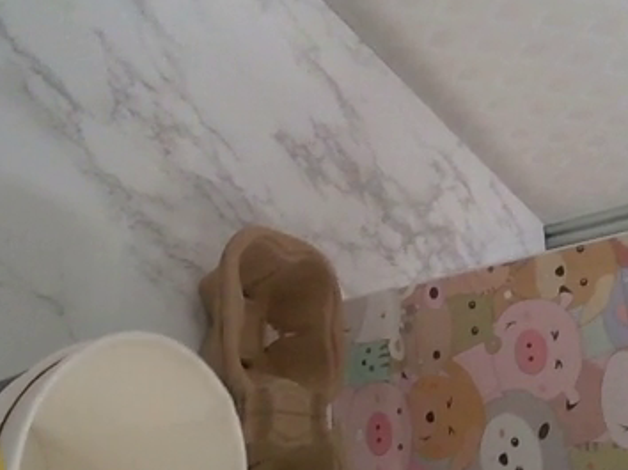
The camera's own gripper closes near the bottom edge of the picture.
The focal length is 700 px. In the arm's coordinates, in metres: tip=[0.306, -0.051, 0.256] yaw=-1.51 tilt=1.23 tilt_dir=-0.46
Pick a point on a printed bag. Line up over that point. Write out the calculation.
Printed bag: pixel (531, 410)
Going straight down, the gripper lands: left of the image
Gap right in the image ~ 0.311 m
Gap up in the image ~ 0.075 m
Image right, in the arm's axes = (cos(yaw), sin(yaw)) = (cos(-1.51), sin(-1.51)) = (0.061, -0.998)
Image up, in the arm's axes = (-sin(yaw), cos(yaw)) = (0.998, 0.061)
Move = gap right * image right + gap up * image up = 0.311 * (0.061, -0.998) + 0.075 * (0.998, 0.061) = (0.094, -0.306) m
New position = tip + move = (0.306, -0.051) + (0.094, -0.306) = (0.400, -0.357) m
Distance to move = sqrt(0.094**2 + (-0.306)**2) = 0.320 m
Lined up to begin with (within 0.02 m)? 0.320 >= 0.02, so no
